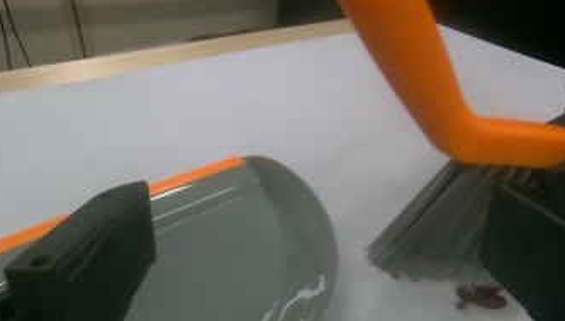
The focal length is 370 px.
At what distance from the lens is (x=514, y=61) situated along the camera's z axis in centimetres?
54.6

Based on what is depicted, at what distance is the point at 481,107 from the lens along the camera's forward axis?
1.333 ft

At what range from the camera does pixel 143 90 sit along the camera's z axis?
35.3 cm

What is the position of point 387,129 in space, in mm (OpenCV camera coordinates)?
(97, -28, 344)

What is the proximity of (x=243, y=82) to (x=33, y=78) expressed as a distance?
0.22 m

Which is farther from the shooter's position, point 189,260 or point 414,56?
point 189,260

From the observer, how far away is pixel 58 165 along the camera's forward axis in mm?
255

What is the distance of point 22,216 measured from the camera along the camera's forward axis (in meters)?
0.22

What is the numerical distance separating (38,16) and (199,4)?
58.7cm

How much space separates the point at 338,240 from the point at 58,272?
19.0cm

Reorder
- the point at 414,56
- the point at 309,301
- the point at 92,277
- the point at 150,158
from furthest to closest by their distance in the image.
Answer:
the point at 150,158
the point at 309,301
the point at 414,56
the point at 92,277

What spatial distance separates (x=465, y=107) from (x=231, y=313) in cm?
14.1

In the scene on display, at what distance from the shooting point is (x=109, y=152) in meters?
0.27

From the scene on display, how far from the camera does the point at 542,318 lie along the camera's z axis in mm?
75

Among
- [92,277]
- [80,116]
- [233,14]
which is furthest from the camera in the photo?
[233,14]

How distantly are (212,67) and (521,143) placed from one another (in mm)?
330

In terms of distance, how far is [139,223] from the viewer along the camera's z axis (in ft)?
0.26

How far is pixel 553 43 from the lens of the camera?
80.8 cm

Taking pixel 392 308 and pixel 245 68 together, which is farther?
pixel 245 68

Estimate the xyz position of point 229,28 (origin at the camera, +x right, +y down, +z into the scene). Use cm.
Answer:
(-23.6, -59.1, 166.5)

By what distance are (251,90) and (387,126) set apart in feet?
0.45

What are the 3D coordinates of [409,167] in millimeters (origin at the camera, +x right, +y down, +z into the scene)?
(103, 6, 299)

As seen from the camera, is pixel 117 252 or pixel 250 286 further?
pixel 250 286
